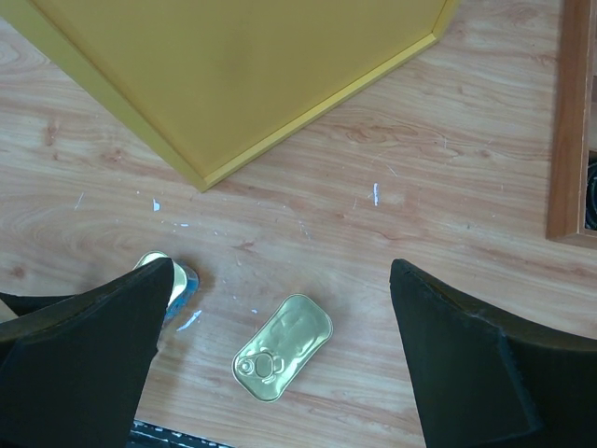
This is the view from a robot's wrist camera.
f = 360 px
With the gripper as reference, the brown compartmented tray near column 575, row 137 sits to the right.
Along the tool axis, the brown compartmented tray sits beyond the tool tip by 230 millimeters.
